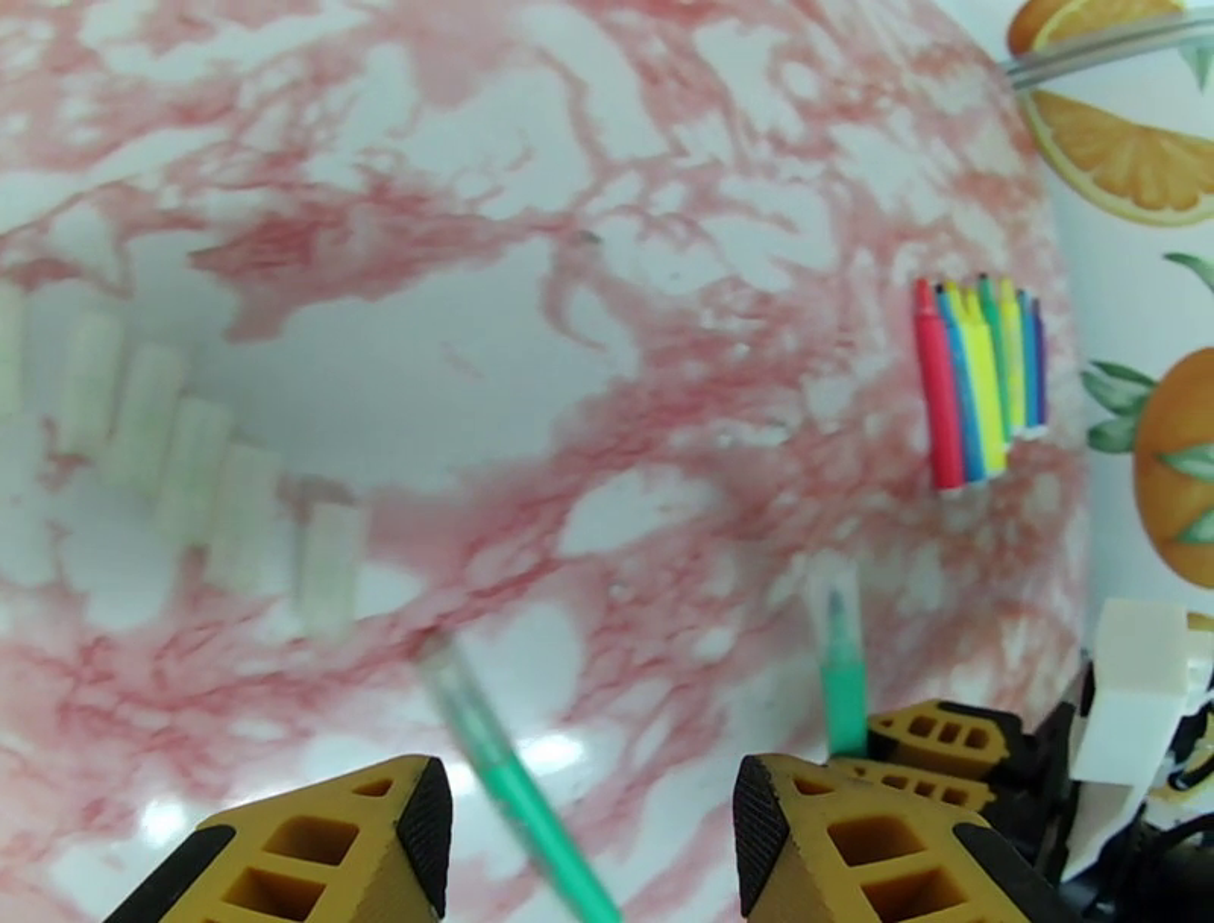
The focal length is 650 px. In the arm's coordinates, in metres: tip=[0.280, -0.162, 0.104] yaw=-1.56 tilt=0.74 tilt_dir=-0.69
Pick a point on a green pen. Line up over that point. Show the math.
Green pen: at (462, 703)
Where the gripper would land: (421, 656)
Offset right in the image ≈ 0.012 m
Offset up in the image ≈ -0.015 m
Image right, in the arm's axes = (cos(yaw), sin(yaw)) = (cos(-1.56), sin(-1.56)) = (0.011, -1.000)
Image up, in the arm's axes = (-sin(yaw), cos(yaw)) = (1.000, 0.011)
Move = offset right * image right + offset up * image up = 0.012 * (0.011, -1.000) + (-0.015) * (1.000, 0.011) = (-0.015, -0.012) m
Goal = tip + move = (0.280, -0.162) + (-0.015, -0.012) = (0.265, -0.174) m
Distance to move = sqrt((-0.015)^2 + (-0.012)^2) = 0.019 m
Lined up before moving (within 0.02 m)? 0.019 < 0.02, so yes
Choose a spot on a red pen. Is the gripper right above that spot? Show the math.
Red pen: at (929, 325)
Where the gripper would land: (421, 656)
Offset right in the image ≈ 0.263 m
Offset up in the image ≈ 0.141 m
Image right, in the arm's axes = (cos(yaw), sin(yaw)) = (cos(-1.56), sin(-1.56)) = (0.011, -1.000)
Image up, in the arm's axes = (-sin(yaw), cos(yaw)) = (1.000, 0.011)
Move = offset right * image right + offset up * image up = 0.263 * (0.011, -1.000) + 0.141 * (1.000, 0.011) = (0.144, -0.261) m
Goal = tip + move = (0.280, -0.162) + (0.144, -0.261) = (0.424, -0.423) m
Distance to move = sqrt(0.144^2 + (-0.261)^2) = 0.298 m
Lined up (within 0.02 m)? 0.298 >= 0.02, so no
